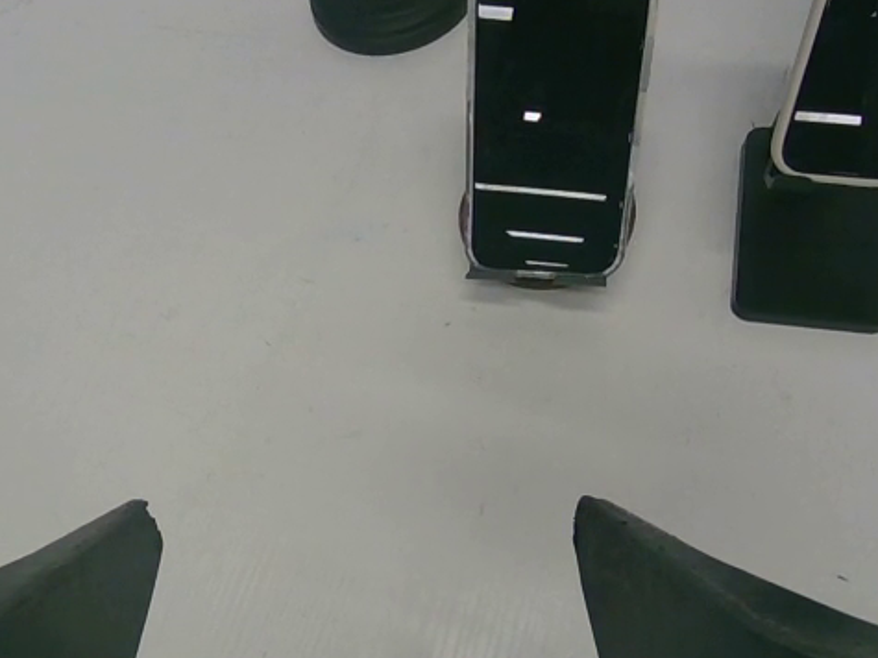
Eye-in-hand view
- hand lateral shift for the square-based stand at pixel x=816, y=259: Right by 219 mm.
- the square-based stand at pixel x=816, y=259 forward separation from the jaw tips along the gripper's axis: 206 mm.
